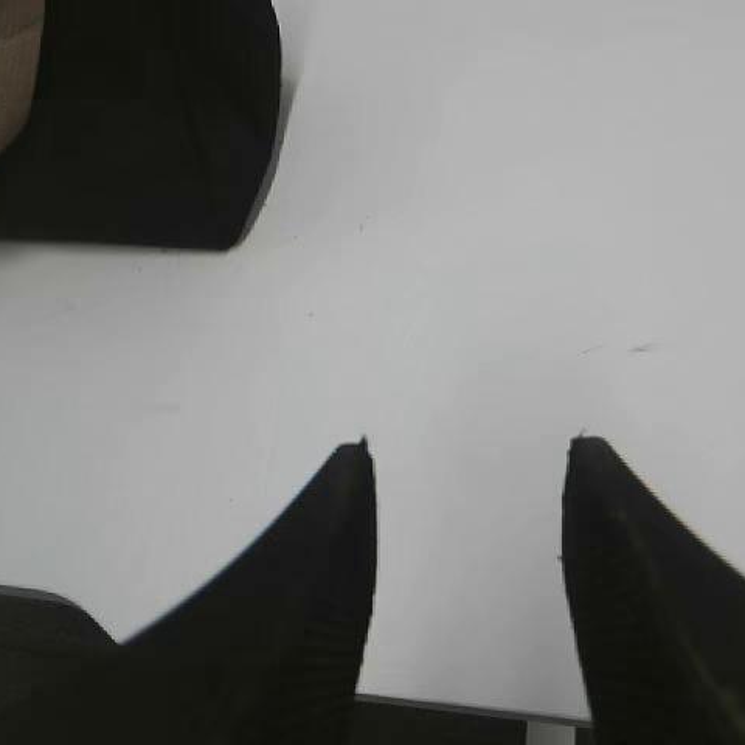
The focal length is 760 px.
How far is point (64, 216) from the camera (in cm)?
38.8
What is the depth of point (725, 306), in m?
0.39
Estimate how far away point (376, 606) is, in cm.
30.6
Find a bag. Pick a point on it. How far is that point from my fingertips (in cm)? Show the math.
Where the fingertips would meet: at (474, 504), depth ≈ 12.1 cm
Bag: at (138, 126), depth ≈ 34.9 cm
Forward = object depth − fingertip depth = 34.9 − 12.1 = 22.8 cm
Right of the fingertips ≈ -15.5 cm
Down from the fingertips ≈ -12.5 cm
Straight-line distance = √(forward² + right² + down²) = √(22.8² + (-15.5)² + (-12.5)²) = 30.3 cm
